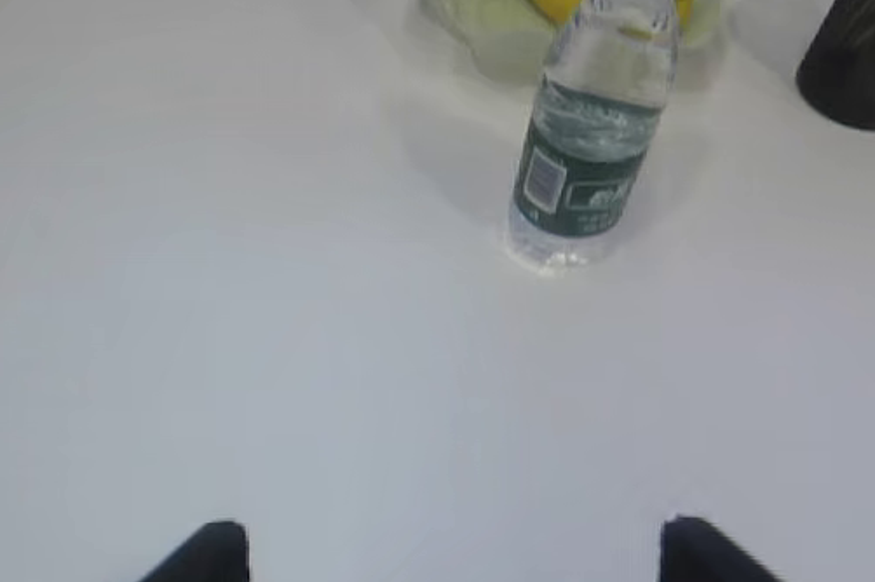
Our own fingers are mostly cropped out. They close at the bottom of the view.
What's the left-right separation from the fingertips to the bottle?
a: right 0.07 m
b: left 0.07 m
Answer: a
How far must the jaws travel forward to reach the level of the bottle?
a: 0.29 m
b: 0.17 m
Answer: a
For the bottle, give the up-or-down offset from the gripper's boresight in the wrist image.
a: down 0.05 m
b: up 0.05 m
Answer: b
